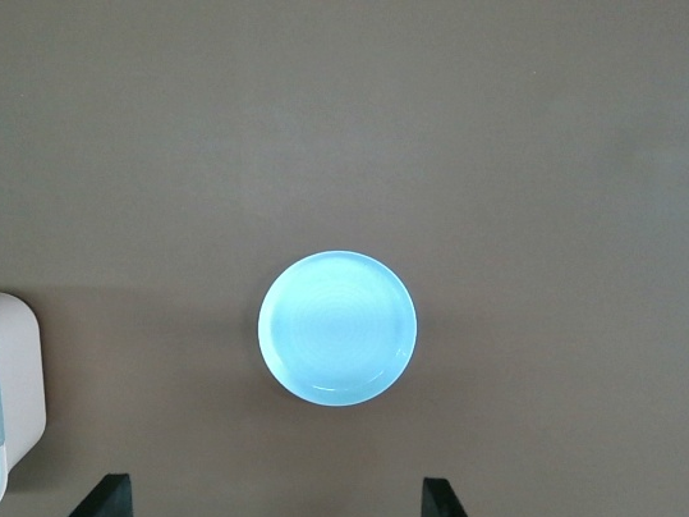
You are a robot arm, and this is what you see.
depth reading for the blue plate located at (338, 314): 0.587 m
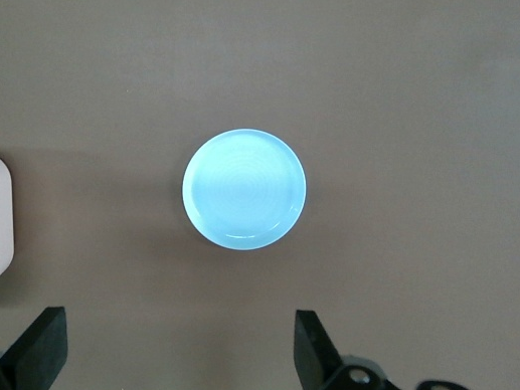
depth reading for the blue plate located at (243, 183): 0.594 m
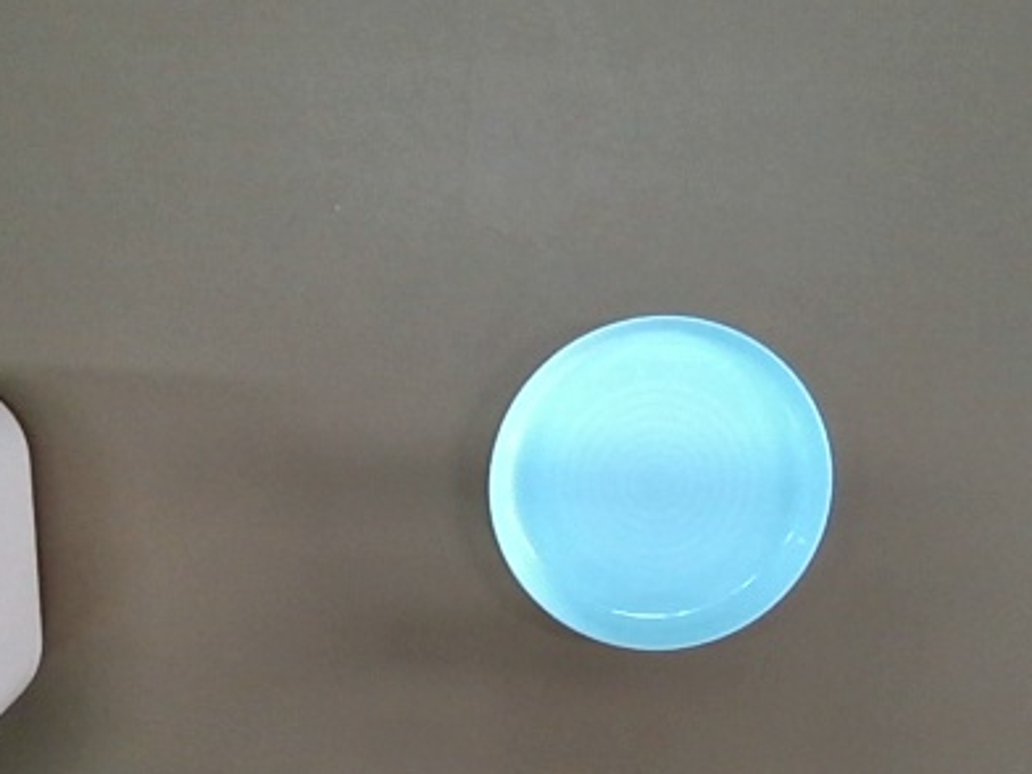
depth reading for the blue plate located at (662, 477): 0.563 m
